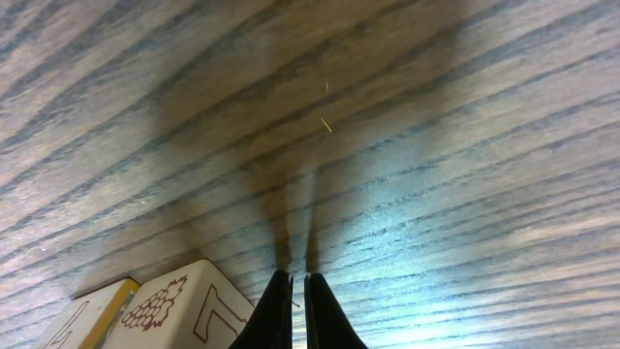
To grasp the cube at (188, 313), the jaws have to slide left.
